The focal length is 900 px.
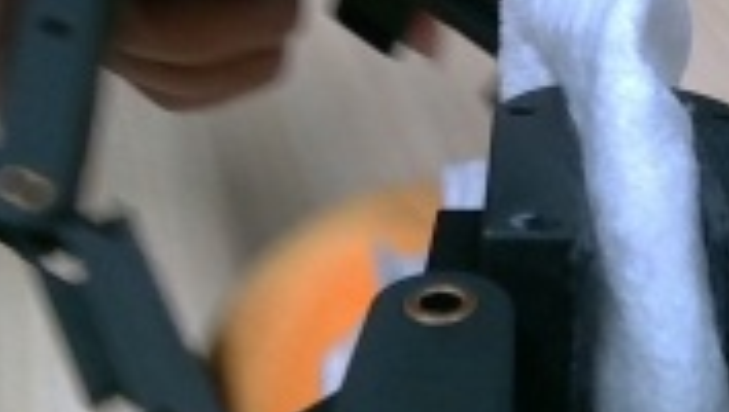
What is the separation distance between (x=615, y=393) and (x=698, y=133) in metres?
0.028

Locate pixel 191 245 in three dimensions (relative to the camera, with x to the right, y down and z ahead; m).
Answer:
(-0.050, 0.011, 0.283)

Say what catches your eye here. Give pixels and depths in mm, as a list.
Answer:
- white wipe (611, 142): 88 mm

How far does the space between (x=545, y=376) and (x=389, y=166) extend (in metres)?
0.218

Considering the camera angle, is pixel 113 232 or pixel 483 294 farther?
pixel 113 232

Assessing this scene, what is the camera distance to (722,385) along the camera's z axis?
76mm

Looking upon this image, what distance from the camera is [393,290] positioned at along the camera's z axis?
0.240 feet

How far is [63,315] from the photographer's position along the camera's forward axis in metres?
0.131

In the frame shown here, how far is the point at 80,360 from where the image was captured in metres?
0.129

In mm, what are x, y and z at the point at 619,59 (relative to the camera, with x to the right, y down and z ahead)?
(27, -15, 90)

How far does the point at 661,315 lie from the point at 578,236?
12mm

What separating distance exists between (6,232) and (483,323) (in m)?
0.085

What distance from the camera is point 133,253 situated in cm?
13.0

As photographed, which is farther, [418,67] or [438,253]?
[418,67]

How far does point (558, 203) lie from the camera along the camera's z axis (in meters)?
0.078

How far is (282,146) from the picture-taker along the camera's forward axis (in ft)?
1.005

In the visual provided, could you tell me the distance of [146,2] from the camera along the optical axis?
0.179 meters
